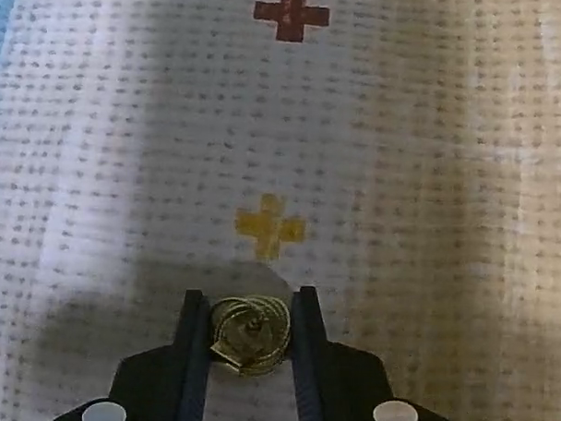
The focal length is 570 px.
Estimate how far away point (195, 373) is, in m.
0.096
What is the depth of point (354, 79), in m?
0.141
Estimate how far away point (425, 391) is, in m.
0.113
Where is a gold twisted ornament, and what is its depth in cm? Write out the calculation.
Location: (252, 333)
Opposite edges: (250, 296), (250, 376)
Apparent size = 376 - 296 = 80 px
True size ≈ 1.8 cm
Depth = focal length × true size / apparent size = 570 × 1.8 / 80 = 12.8 cm
